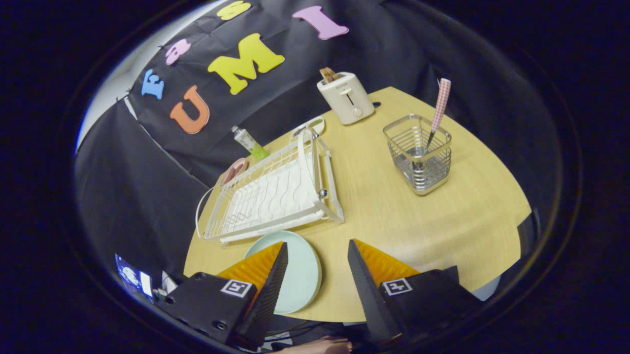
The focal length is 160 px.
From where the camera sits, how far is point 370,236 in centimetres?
21.8

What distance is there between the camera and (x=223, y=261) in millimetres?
339

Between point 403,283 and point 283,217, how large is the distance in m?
0.21

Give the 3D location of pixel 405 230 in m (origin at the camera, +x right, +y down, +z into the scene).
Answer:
(0.127, 0.086, 0.191)

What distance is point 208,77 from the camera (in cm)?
55.6

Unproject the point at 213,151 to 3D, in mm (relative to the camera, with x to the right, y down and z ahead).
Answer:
(-651, -192, 896)

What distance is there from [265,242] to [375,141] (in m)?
0.38

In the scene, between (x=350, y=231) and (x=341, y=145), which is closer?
(x=350, y=231)

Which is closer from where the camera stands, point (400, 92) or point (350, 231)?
point (350, 231)

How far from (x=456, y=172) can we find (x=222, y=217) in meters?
0.71

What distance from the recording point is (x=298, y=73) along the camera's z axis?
2.048 feet

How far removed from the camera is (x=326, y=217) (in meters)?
0.26

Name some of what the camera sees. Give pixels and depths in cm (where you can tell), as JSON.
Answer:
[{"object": "white dish rack", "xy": [273, 195], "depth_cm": 43.6}, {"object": "pale green plate", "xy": [301, 277], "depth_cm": 21.1}, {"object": "wooden table", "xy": [396, 226], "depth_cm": 20.6}, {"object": "cream toaster", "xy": [345, 96], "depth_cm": 41.9}, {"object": "spoon", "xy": [438, 111]}, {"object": "small green bottle", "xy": [249, 143], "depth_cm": 61.4}]

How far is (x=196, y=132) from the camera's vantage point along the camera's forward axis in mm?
781

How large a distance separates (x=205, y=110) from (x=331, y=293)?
103.9 centimetres

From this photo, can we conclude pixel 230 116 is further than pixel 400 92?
Yes

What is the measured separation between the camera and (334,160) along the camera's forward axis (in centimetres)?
42.4

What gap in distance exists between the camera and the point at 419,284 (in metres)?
0.05
